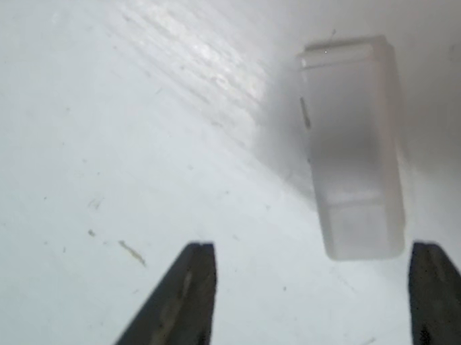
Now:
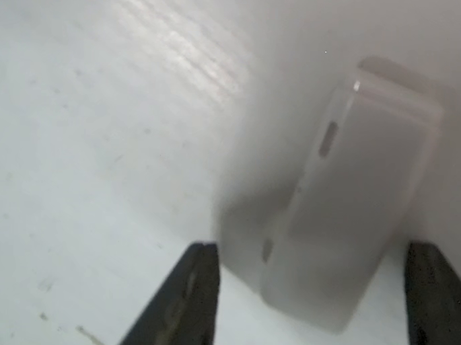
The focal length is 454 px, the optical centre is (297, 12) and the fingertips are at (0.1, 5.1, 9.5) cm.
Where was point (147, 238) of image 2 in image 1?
[180, 161]
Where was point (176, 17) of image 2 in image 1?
out of view
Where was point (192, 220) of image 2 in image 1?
[218, 145]
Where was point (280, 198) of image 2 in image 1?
[291, 124]
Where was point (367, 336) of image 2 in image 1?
[361, 259]
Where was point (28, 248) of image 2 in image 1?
[81, 171]
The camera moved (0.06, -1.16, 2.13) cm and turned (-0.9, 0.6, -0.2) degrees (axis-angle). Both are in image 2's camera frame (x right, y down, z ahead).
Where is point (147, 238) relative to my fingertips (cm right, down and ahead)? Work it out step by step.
In image 1: (180, 161)
Lens distortion: small
Without the rotation = (180, 161) rotated by (0.9, -0.6, 0.2) degrees = (175, 153)
Parallax in y = 153 - 238 = -85 px
Pixels from centre = 153 - 12 = 141 px
Depth = (focal length * move down - pixels from centre * move ahead) / parallax = (454 * (-1.16) - 141 * 2.13) / (-85) = (-526.64 - 300.33) / (-85) = -826.97 / (-85) = 9.7 cm
Right of the camera ~ -3.2 cm
Down from the camera ~ 4.5 cm
Offset = (right, down, depth) - fingertips = (-3.2, 4.5, 9.7) - (0.1, 5.1, 9.5) = (-3.3, -0.6, 0.2) cm
Between the fingers? maybe
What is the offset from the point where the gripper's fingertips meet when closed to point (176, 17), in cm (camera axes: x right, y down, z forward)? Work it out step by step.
In image 1: out of view, so can't triangulate
Depth by eye ~ 8.7 cm
Right of the camera = (x - centre x) * depth / focal length = (176 - 297) * 8.7 / 454 = -2.3 cm
Down from the camera = (y - centre y) * depth / focal length = (17 - 12) * 8.7 / 454 = 0.1 cm
Offset = (right, down, depth) - fingertips = (-2.3, 0.1, 8.7) - (0.1, 5.1, 9.5) = (-2.4, -5.0, -0.8) cm
Between the fingers? no
